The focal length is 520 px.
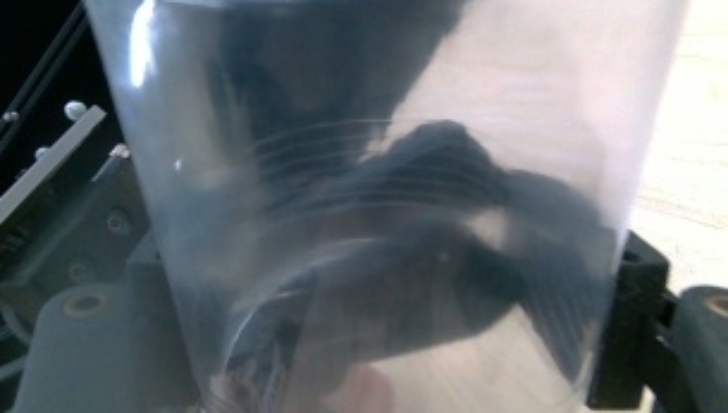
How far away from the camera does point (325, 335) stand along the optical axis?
6.6 centimetres

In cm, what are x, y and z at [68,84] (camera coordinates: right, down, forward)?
(-57.7, -23.7, 95.7)

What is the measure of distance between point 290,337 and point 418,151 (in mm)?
29

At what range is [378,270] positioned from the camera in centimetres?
6.3

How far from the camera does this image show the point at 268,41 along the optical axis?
50 millimetres

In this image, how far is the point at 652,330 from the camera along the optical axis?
0.08m

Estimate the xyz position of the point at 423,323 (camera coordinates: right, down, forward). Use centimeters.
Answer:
(0.7, 1.5, 6.7)

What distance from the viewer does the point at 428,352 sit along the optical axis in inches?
2.70

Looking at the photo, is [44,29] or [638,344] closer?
[638,344]

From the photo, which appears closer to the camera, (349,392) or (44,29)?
(349,392)

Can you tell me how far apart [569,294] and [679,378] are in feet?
0.06

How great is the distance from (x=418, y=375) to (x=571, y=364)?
0.02 metres

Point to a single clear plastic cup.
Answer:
[383,187]

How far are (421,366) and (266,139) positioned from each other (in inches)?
1.42

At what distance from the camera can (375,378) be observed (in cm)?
6.9

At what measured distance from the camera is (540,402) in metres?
0.08

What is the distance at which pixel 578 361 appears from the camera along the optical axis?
0.08 m

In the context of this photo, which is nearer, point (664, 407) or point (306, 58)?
point (306, 58)
